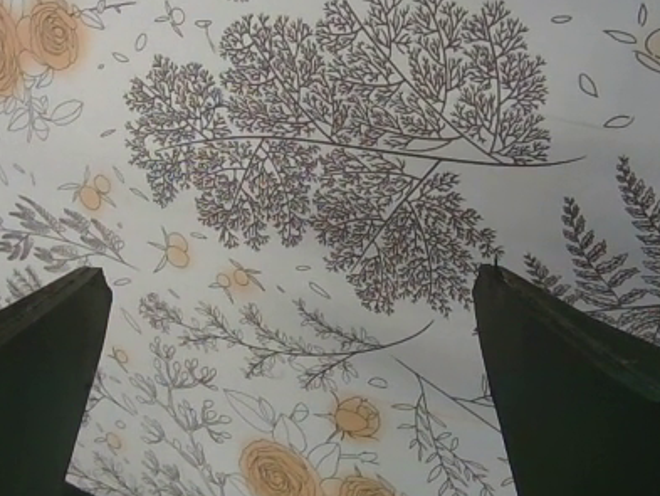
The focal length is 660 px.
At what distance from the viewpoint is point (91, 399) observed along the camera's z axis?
0.325m

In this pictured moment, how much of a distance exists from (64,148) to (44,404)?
18.1 cm

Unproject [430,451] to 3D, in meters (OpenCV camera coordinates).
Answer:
(0.035, 0.072, 0.242)

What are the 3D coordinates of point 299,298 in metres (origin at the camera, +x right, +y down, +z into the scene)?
(-0.011, 0.018, 0.242)

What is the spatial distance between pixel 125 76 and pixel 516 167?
0.145 metres

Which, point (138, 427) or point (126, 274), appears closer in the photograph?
point (126, 274)

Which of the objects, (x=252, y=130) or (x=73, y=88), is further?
(x=73, y=88)

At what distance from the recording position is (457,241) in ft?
0.673

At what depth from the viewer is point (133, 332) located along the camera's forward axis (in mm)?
291

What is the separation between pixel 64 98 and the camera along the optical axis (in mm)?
256

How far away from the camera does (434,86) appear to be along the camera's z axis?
7.46 inches

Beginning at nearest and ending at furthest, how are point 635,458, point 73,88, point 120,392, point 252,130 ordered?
point 635,458 < point 252,130 < point 73,88 < point 120,392

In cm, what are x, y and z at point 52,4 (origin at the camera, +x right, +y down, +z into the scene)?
(-10.6, -9.3, 24.1)

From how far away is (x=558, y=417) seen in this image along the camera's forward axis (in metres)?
0.107

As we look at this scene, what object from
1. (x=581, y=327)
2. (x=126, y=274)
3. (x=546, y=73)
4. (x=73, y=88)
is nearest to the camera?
(x=581, y=327)

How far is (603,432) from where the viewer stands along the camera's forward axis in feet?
0.300

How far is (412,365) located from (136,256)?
12.2 centimetres

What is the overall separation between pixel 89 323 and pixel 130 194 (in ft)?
0.442

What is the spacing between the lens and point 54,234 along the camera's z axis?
291 mm

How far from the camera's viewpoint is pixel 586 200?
7.22 inches

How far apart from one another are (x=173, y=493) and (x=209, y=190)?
164 millimetres

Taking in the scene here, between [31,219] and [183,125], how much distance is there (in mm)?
107

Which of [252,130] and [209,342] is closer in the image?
[252,130]
